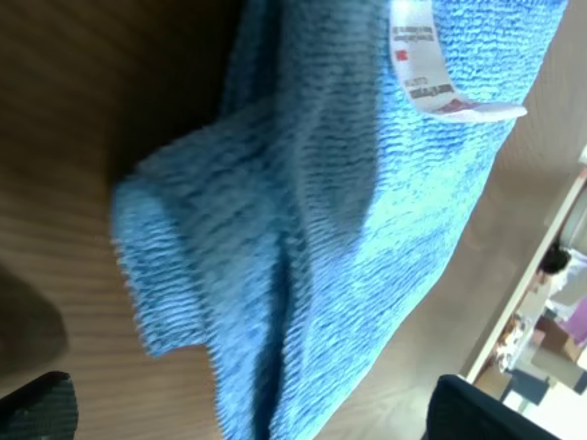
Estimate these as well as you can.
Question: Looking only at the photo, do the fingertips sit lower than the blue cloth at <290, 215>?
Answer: yep

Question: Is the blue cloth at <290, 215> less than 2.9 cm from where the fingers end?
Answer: nope

